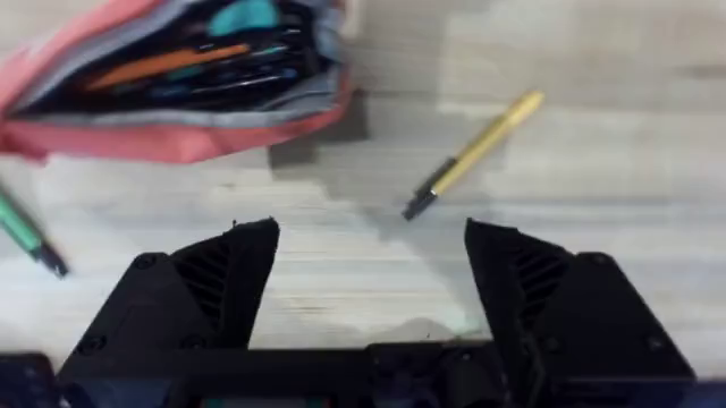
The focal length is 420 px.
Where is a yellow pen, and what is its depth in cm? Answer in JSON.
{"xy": [474, 153], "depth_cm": 33.3}
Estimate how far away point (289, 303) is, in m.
0.39
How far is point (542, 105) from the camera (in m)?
0.33
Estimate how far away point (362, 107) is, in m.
0.32
